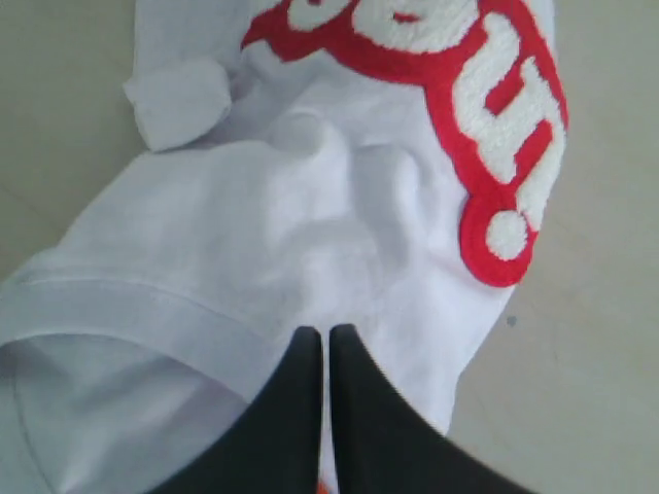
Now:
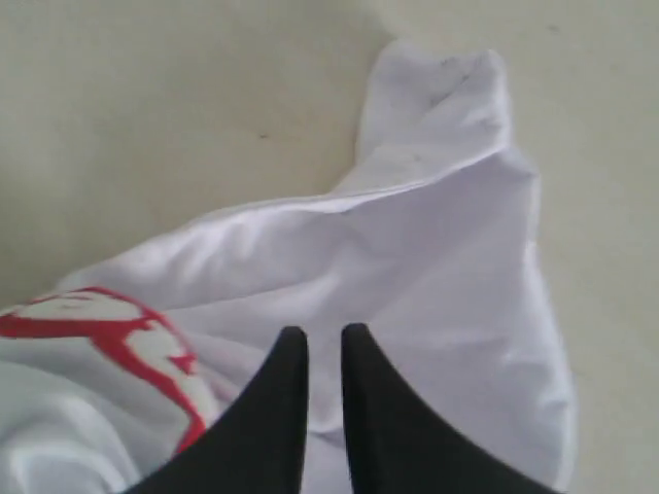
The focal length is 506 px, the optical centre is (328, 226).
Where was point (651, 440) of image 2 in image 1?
out of view
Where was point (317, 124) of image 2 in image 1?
hidden
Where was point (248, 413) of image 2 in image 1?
on the gripper
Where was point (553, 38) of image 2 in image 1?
out of view
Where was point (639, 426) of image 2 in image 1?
out of view
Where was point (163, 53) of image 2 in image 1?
out of view
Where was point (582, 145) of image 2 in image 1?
out of view
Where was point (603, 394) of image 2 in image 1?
out of view
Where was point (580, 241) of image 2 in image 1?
out of view
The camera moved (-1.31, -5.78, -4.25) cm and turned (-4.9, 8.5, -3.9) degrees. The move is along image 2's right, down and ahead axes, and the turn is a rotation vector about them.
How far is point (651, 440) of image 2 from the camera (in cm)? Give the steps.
Same point in image 1: out of view, so can't triangulate
Estimated depth ≈ 31.4 cm
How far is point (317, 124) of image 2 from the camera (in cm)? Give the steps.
Same point in image 1: hidden, so can't triangulate
Estimated depth ≈ 29.8 cm
